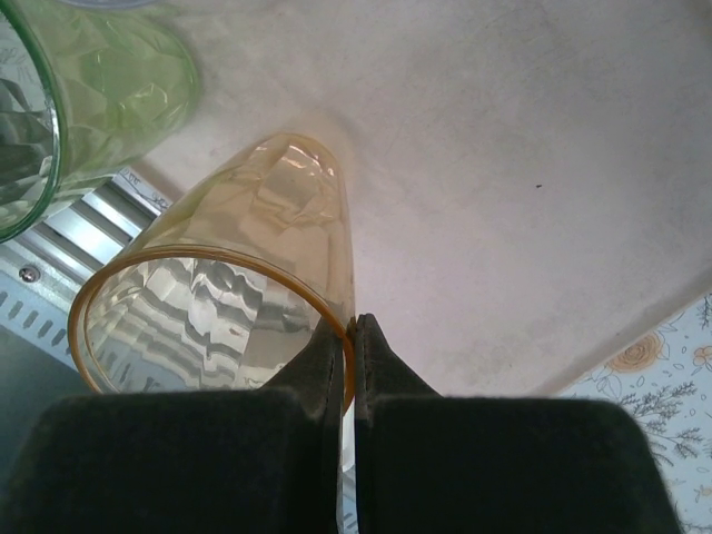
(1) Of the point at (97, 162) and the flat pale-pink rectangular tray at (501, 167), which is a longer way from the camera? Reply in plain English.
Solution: The flat pale-pink rectangular tray at (501, 167) is farther.
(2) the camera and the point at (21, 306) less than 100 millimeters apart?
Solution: No.
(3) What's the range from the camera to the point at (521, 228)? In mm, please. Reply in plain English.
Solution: Its depth is about 270 millimeters.
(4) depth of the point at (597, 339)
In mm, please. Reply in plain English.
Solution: 304 millimeters.
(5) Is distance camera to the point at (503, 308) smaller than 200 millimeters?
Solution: No.
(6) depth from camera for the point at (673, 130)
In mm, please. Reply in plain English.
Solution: About 245 millimeters.
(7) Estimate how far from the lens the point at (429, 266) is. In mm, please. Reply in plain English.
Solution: It's 281 millimeters away.
